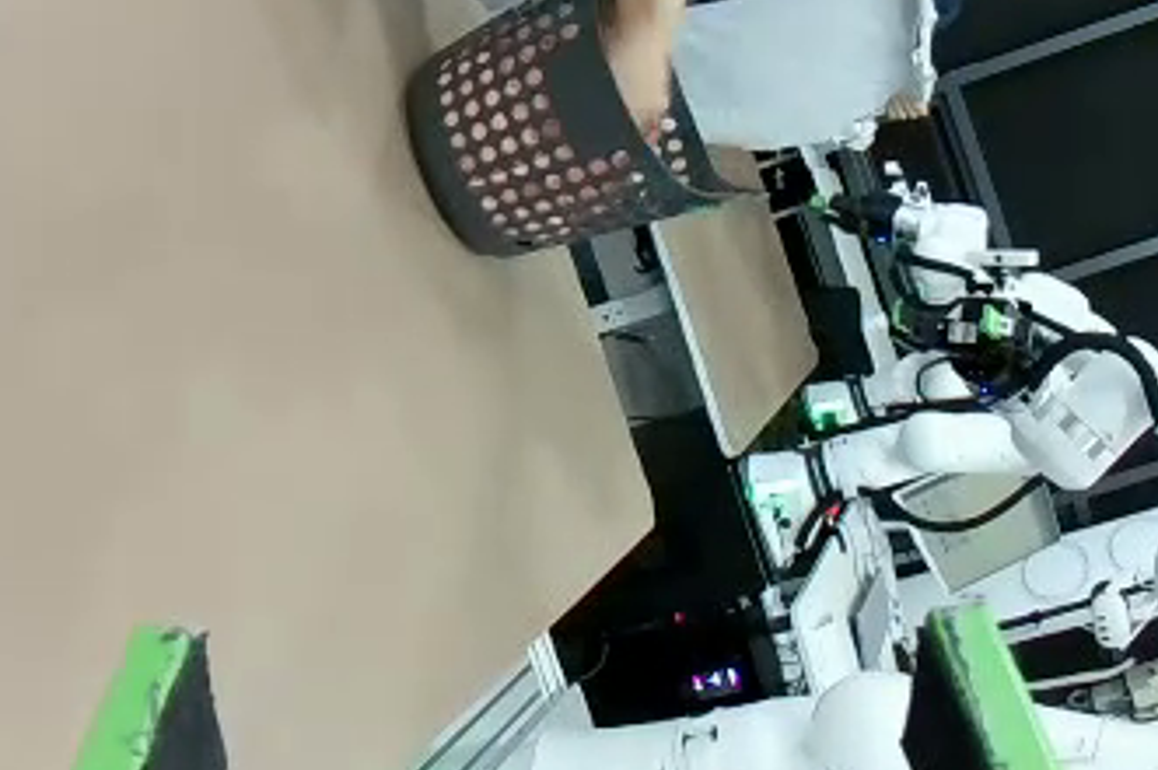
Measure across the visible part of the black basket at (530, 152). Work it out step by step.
Actual size ≈ 20.1 cm
Opposite edges: (495, 17), (602, 233)
Apparent size = √((602 - 495)² + (233 - 17)²) = 241 px
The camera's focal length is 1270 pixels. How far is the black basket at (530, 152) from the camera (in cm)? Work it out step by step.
Depth = focal length × actual size / apparent size = 1270 × 20.1 / 241 = 105.9 cm
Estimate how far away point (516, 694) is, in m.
1.213
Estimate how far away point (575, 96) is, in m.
0.984
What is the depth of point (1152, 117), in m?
4.539
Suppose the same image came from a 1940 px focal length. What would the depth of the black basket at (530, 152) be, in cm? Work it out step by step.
Depth = focal length × actual size / apparent size = 1940 × 20.1 / 241 = 161.8 cm
